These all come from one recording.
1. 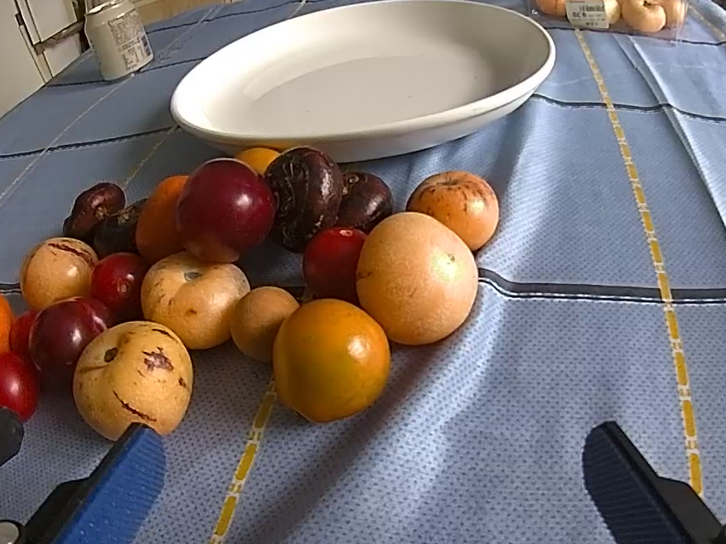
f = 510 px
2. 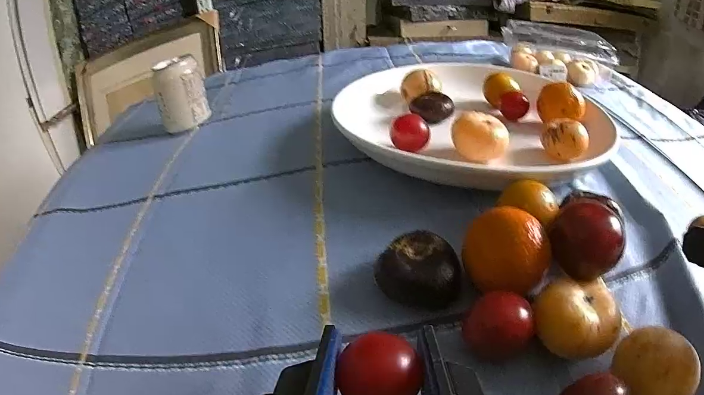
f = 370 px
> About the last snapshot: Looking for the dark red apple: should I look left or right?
Right
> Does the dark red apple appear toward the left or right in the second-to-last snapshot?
Left
